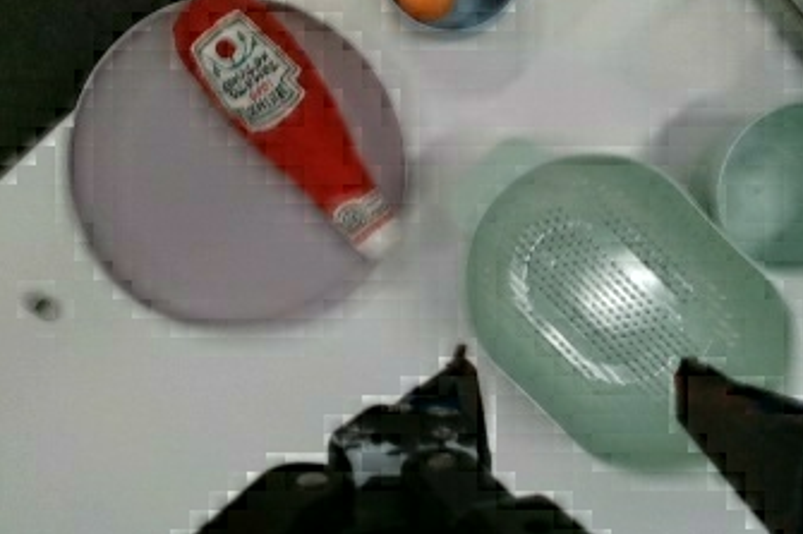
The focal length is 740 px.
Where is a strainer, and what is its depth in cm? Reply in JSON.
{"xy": [614, 288], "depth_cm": 52.9}
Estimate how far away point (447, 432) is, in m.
0.121
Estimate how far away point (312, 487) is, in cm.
10.1
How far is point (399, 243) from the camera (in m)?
0.548
